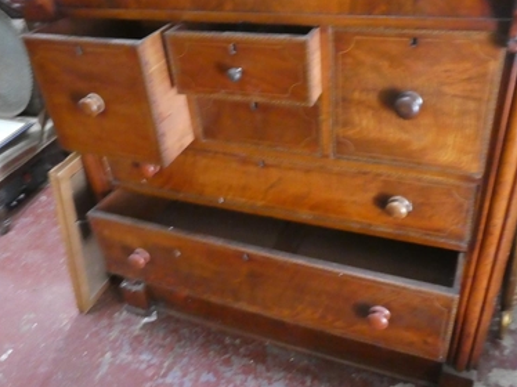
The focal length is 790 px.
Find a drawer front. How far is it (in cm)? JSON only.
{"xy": [315, 192], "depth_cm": 215.6}
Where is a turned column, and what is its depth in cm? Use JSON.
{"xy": [516, 144], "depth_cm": 186.1}
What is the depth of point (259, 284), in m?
2.282
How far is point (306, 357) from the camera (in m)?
2.462
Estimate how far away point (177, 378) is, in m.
2.443
